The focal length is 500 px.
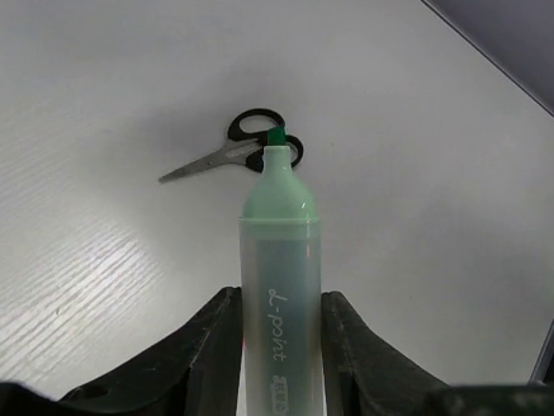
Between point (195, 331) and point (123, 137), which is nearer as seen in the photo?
point (195, 331)

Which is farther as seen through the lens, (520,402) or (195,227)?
(195,227)

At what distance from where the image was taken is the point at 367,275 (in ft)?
1.186

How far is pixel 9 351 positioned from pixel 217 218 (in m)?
0.147

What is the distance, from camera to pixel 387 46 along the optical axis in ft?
1.731

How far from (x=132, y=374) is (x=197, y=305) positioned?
226mm

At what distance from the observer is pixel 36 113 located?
1.113 feet

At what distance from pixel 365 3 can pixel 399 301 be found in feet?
1.161

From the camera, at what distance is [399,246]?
388 millimetres

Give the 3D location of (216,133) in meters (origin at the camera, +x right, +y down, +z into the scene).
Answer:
(-0.046, -0.055, 0.383)

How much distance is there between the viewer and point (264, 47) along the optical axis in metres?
0.456

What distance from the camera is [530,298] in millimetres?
407

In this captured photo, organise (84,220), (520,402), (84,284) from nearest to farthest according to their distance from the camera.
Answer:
(520,402), (84,284), (84,220)

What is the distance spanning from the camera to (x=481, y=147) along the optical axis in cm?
49.4

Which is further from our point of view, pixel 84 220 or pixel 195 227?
pixel 195 227

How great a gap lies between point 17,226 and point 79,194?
0.041m

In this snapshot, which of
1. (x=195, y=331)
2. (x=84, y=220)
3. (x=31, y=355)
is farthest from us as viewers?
(x=84, y=220)

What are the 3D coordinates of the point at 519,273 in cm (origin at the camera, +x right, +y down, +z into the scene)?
(21.2, 5.7, 42.0)

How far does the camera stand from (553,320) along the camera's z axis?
40.4 centimetres

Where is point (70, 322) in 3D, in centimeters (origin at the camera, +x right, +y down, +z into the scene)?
(-11.4, 6.4, 27.5)

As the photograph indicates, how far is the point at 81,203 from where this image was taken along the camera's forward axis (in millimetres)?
316

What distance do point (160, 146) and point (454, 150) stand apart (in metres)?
0.279

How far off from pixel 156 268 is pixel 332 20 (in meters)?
0.334
